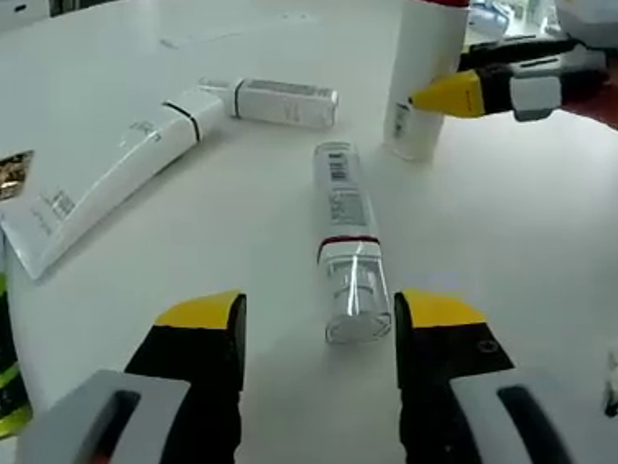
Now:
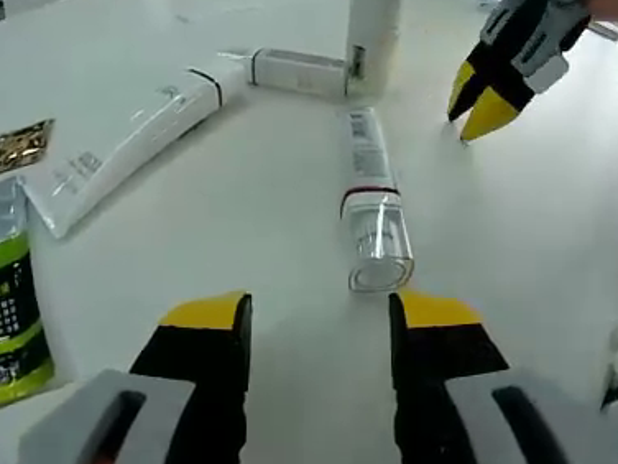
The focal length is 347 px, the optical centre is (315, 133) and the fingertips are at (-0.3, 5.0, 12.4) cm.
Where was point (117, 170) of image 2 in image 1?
[91, 211]
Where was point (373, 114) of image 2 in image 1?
[353, 152]
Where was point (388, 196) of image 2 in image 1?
[366, 246]
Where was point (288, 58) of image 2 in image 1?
[272, 88]
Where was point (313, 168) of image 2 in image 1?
[293, 205]
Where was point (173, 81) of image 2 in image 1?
[149, 116]
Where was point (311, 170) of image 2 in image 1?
[291, 207]
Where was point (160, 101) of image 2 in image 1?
[135, 137]
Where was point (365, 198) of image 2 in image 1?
[342, 248]
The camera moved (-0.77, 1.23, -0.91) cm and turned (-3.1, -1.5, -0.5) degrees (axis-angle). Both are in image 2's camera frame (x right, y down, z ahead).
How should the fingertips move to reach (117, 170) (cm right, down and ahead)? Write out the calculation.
Same point in image 1: (91, 211)
Lens distortion: too large to triangulate
Depth by eye: about 18.8 cm
Right of the camera: about -12.2 cm
Down from the camera: about 2.3 cm
From the fingertips = (right, down, depth) - fingertips = (-12.2, 2.3, 18.8) - (-0.3, 5.0, 12.4) = (-11.9, -2.7, 6.4) cm
Between the fingers? no
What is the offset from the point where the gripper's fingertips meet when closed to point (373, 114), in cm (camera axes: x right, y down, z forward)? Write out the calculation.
Same point in image 1: (353, 152)
Lens distortion: small
Corrected for the turn = (353, 152) rotated by (3.1, 1.5, 0.5) degrees = (362, 134)
Disparity in y = 134 - 114 = 20 px
Pixels from centre = 134 - 133 = 1 px
Depth = (focal length * move down - pixels from centre * move ahead) / disparity = (347 * 1.23 - 1 * (-0.91)) / 20 = (426.81 - (-0.91)) / 20 = 427.72 / 20 = 21.4 cm
Right of the camera = (x - centre x) * depth / focal length = (373 - 315) * 21.4 / 347 = 3.6 cm
Down from the camera = (y - centre y) * depth / focal length = (114 - 133) * 21.4 / 347 = -1.2 cm
From the fingertips = (right, down, depth) - fingertips = (3.6, -1.2, 21.4) - (-0.3, 5.0, 12.4) = (3.9, -6.2, 9.0) cm
Between the fingers? no
